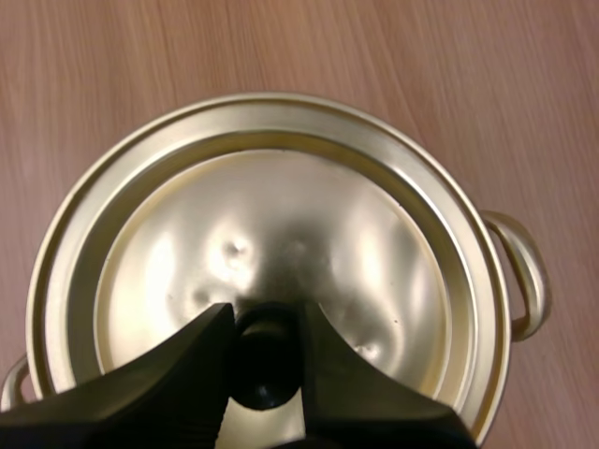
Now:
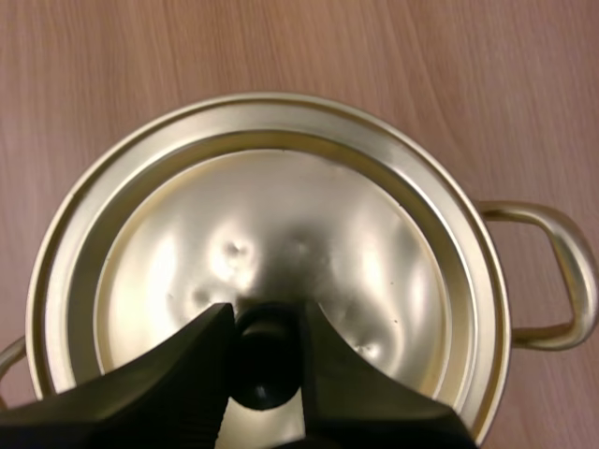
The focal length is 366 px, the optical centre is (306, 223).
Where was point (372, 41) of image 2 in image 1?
[353, 70]
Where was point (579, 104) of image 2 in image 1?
[544, 121]
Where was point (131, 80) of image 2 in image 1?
[136, 112]
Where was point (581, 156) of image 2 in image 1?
[549, 168]
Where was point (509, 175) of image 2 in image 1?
[484, 187]
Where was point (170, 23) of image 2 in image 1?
[171, 60]
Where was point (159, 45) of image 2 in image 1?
[161, 79]
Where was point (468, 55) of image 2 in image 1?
[441, 80]
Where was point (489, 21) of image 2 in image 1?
[459, 50]
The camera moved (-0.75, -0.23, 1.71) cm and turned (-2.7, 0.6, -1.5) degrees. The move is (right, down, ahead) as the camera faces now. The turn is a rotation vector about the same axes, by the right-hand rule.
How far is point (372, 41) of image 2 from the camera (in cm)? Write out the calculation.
In image 1: (353, 70)
Lens distortion: small
With the camera's turn undone = (353, 70) rotated by (2.7, -0.6, 1.5) degrees = (354, 51)
Parallax in x = 354 - 372 = -18 px
Pixels from centre = 354 - 306 = 48 px
Depth = (focal length * move right - pixels from centre * move ahead) / parallax = (366 * (-0.75) - 48 * 1.71) / (-18) = (-274.5 - 82.08) / (-18) = -356.58 / (-18) = 19.8 cm
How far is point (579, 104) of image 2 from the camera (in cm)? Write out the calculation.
In image 1: (544, 121)
Lens distortion: small
With the camera's turn undone = (544, 121) rotated by (2.7, -0.6, 1.5) degrees = (545, 109)
Parallax in x = 545 - 579 = -34 px
Pixels from centre = 545 - 306 = 239 px
Depth = (focal length * move right - pixels from centre * move ahead) / parallax = (366 * (-0.75) - 239 * 1.71) / (-34) = (-274.5 - 408.69) / (-34) = -683.19 / (-34) = 20.1 cm
